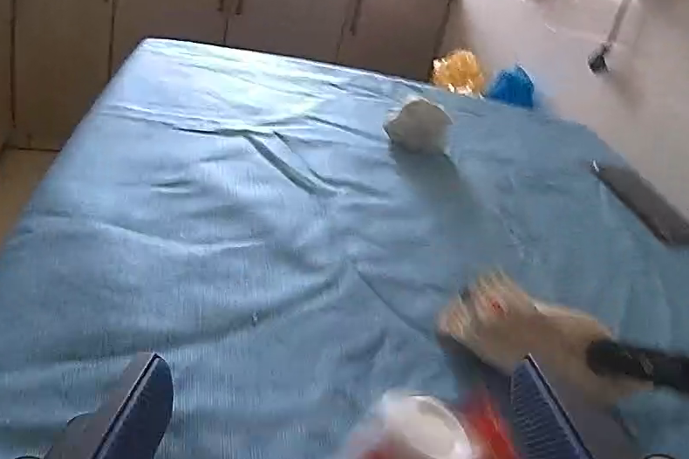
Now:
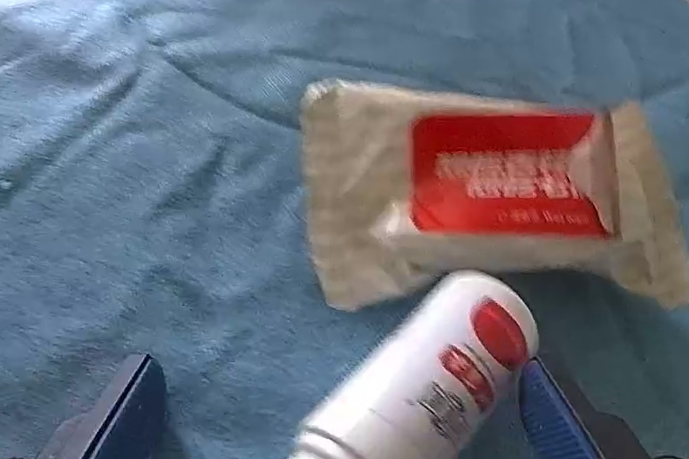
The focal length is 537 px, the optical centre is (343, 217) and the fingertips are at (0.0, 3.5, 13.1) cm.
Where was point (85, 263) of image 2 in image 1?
[298, 374]
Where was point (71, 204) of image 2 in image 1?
[294, 340]
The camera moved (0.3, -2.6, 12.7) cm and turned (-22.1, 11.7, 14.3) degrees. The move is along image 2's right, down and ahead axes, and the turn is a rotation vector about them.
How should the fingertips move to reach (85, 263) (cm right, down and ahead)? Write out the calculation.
In image 1: (298, 374)
Lens distortion: too large to triangulate
Depth ≈ 13.7 cm
Right of the camera ≈ -7.2 cm
Down from the camera ≈ 1.3 cm
From the fingertips = (right, down, depth) - fingertips = (-7.2, 1.3, 13.7) - (0.0, 3.5, 13.1) = (-7.2, -2.2, 0.6) cm
Between the fingers? no
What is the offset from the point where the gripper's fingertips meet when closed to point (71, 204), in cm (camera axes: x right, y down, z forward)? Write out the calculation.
In image 1: (294, 340)
Lens distortion: too large to triangulate
Depth ≈ 14.9 cm
Right of the camera ≈ -8.3 cm
Down from the camera ≈ -0.4 cm
From the fingertips = (right, down, depth) - fingertips = (-8.3, -0.4, 14.9) - (0.0, 3.5, 13.1) = (-8.3, -3.9, 1.8) cm
Between the fingers? no
